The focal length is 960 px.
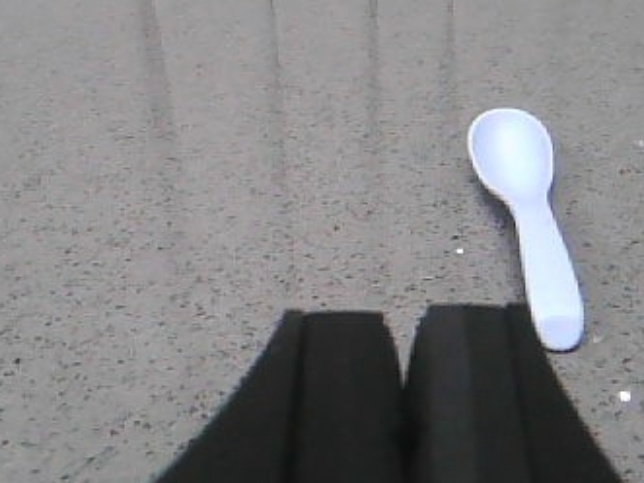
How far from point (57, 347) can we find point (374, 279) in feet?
0.364

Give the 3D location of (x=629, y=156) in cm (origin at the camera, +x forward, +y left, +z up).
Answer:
(42.3, -13.9, 3.8)

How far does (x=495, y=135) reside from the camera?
16.22 inches

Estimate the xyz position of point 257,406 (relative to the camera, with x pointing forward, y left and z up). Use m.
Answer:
(0.092, 0.006, -0.015)

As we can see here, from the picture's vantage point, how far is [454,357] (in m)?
0.097

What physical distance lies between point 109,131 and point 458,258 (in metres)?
0.219

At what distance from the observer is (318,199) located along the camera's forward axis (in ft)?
1.357

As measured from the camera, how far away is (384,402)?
0.094m

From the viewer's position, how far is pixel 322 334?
0.105 metres

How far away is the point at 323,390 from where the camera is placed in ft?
0.313

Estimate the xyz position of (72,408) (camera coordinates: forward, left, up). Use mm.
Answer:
(311, 75, -50)

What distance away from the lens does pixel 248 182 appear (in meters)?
0.435

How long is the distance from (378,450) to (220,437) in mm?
14

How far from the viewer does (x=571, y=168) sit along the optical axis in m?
0.419

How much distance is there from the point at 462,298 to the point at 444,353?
0.247 m

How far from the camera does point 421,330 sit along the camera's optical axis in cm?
10.2

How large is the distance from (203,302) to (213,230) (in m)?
0.053
